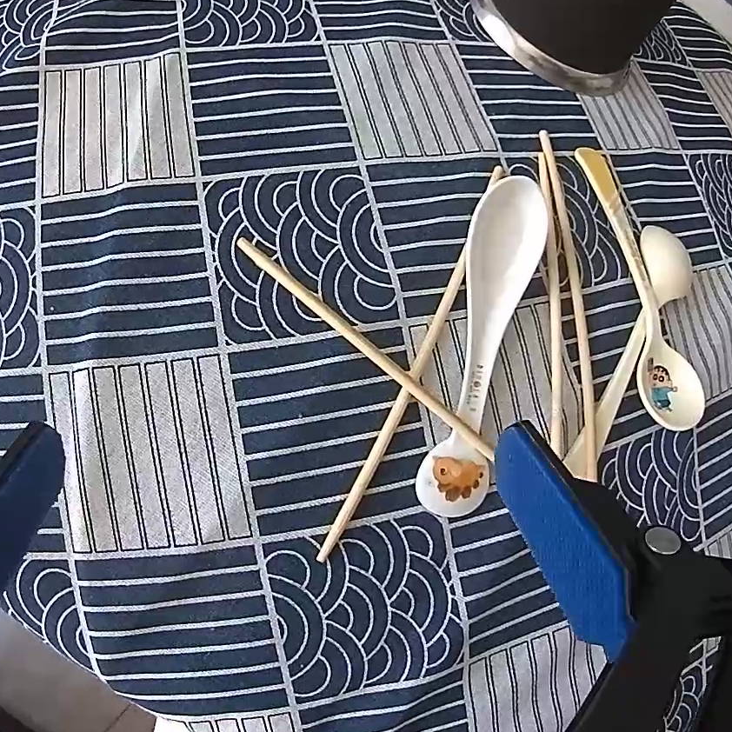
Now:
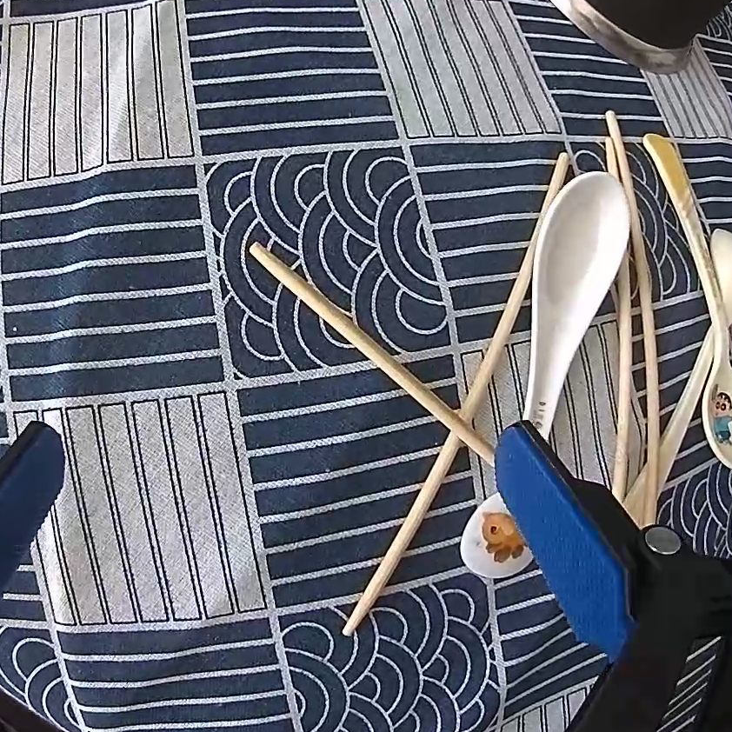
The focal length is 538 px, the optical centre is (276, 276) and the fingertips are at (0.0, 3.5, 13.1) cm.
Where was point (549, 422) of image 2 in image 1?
[487, 382]
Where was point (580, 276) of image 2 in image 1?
[507, 265]
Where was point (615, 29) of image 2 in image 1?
[552, 61]
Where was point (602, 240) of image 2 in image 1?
[526, 235]
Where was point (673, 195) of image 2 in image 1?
[602, 197]
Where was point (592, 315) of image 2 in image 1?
[520, 295]
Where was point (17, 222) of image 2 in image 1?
[55, 227]
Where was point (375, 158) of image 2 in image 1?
[338, 176]
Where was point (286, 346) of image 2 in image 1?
[266, 319]
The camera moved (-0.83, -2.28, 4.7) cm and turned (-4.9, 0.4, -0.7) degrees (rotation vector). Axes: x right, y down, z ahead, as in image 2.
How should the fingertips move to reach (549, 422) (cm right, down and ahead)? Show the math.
Match in image 1: (487, 382)
Lens distortion: too large to triangulate
Depth by eye: about 15.9 cm
Right of the camera: about 9.2 cm
Down from the camera: about 4.9 cm
Offset = (right, down, depth) - fingertips = (9.2, 4.9, 15.9) - (0.0, 3.5, 13.1) = (9.2, 1.4, 2.8) cm
Is that point where the fingertips would close? no
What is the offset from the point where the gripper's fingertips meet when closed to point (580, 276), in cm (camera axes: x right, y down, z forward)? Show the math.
Match in image 1: (507, 265)
Lens distortion: too large to triangulate
Depth by eye: about 16.3 cm
Right of the camera: about 10.4 cm
Down from the camera: about 0.0 cm
Offset = (right, down, depth) - fingertips = (10.4, 0.0, 16.3) - (0.0, 3.5, 13.1) = (10.4, -3.5, 3.2) cm
Is that point where the fingertips would close? no
